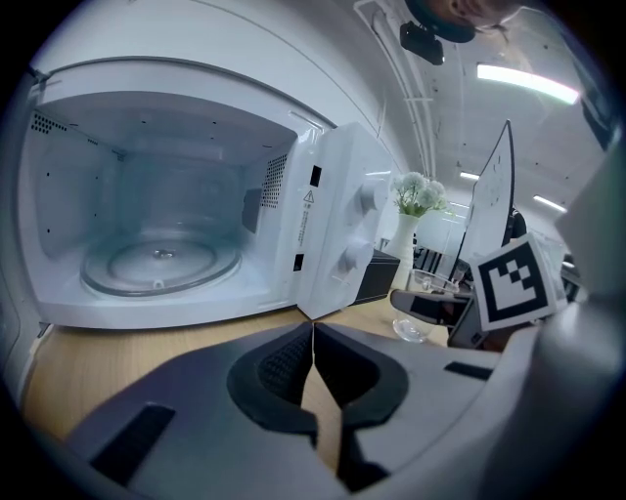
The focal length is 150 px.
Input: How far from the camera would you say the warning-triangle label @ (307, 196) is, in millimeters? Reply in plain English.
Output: Measured from the camera, the warning-triangle label @ (307, 196) is 157 millimeters away.
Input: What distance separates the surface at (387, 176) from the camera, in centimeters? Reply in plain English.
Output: Measured from the camera, the surface at (387, 176) is 18.4 centimeters away.
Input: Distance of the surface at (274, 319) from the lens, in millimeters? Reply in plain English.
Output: In camera coordinates, the surface at (274, 319) has a depth of 187 millimeters.
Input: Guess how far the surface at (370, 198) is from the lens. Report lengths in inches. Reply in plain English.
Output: Along the camera's viewing axis, the surface at (370, 198) is 6.0 inches out.
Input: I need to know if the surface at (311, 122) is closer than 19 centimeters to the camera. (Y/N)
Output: Y
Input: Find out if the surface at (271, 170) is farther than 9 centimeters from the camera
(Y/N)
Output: Y
